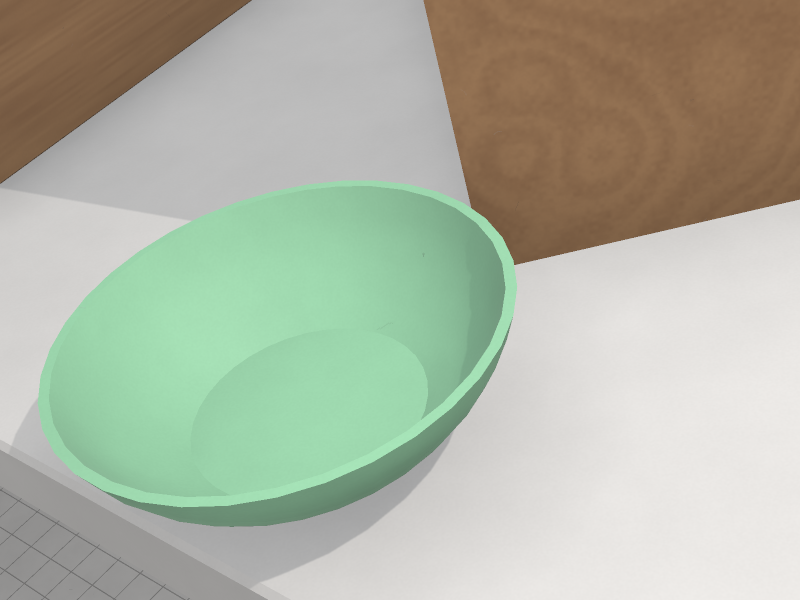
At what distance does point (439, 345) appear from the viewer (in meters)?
0.332

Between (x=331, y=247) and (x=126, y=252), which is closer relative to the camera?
(x=331, y=247)

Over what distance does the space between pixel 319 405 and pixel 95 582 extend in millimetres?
1349

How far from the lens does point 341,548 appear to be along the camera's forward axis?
0.960ft

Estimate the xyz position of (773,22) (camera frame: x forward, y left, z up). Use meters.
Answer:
(0.324, -0.103, 0.077)

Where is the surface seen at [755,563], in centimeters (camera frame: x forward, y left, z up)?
(26.2, -7.9, -5.9)

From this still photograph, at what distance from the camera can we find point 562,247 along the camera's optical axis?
36.5 cm

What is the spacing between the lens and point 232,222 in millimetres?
360

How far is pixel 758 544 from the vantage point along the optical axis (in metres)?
0.265

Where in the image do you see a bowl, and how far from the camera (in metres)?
[281,353], 0.353 metres

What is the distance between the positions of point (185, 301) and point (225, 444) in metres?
0.052

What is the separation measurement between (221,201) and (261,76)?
9.8 cm

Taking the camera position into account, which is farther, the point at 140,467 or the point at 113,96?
the point at 113,96

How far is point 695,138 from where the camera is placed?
34.5cm

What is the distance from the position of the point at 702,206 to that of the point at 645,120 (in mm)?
37

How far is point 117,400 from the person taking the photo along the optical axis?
329 mm

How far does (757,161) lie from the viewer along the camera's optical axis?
0.351m

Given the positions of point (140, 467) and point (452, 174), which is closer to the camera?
point (140, 467)
